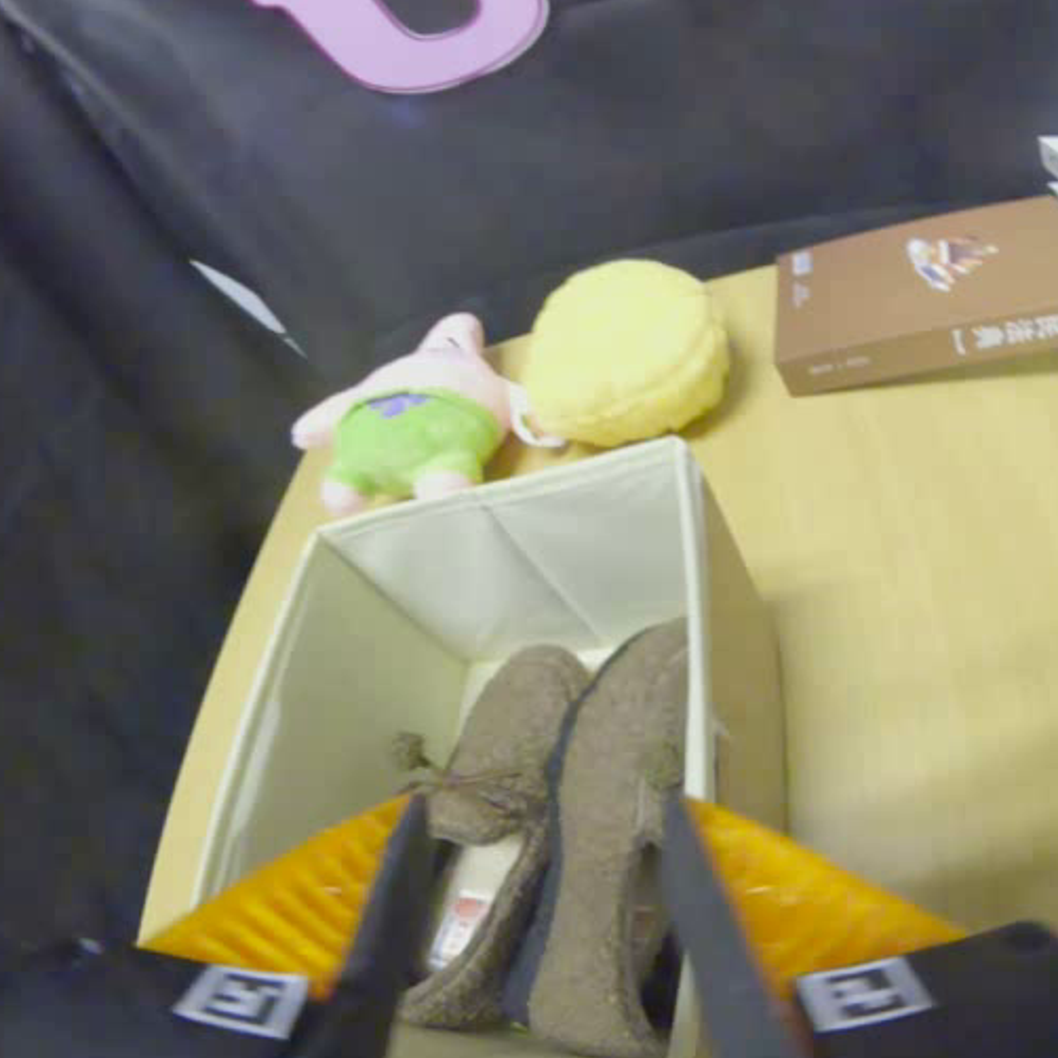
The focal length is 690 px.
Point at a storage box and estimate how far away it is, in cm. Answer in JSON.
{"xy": [567, 555], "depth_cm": 33.1}
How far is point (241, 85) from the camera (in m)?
0.591
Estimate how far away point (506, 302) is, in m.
0.869
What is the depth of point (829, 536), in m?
0.401
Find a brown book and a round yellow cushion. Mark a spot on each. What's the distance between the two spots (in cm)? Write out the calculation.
Brown book: at (970, 287), depth ~ 39.8 cm
Round yellow cushion: at (633, 344), depth ~ 45.6 cm
Offset in the image plane ~ 24.6 cm
Depth offset = 45.6 - 39.8 = 5.8 cm
Total distance = sqrt(offset in the image plane**2 + depth offset**2) = sqrt(24.6**2 + 5.8**2) = 25.3 cm
